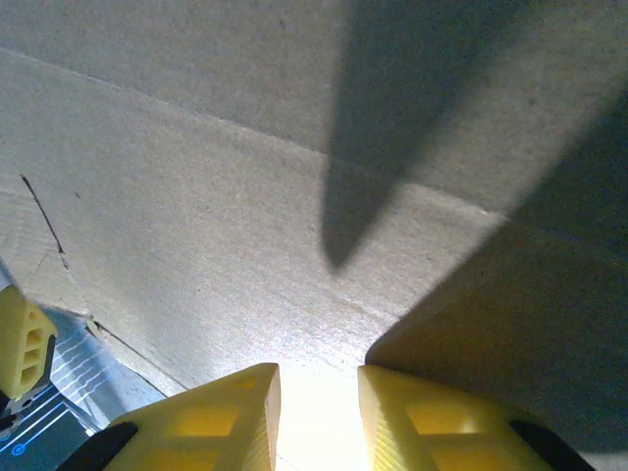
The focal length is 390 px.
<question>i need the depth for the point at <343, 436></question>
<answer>12.1 centimeters</answer>
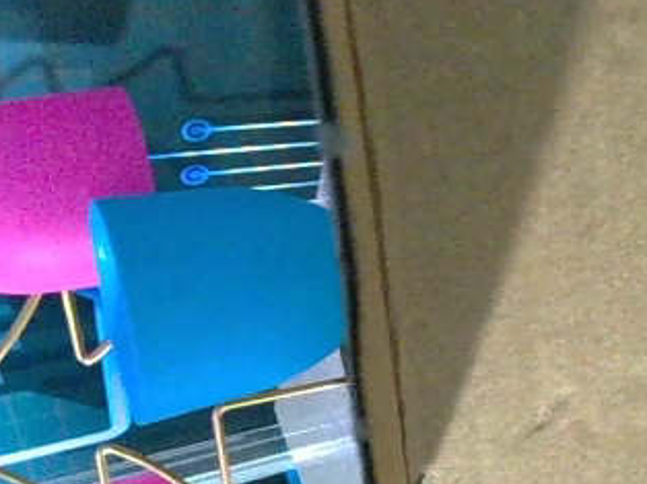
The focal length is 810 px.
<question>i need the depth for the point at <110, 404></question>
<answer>70.2 centimeters</answer>
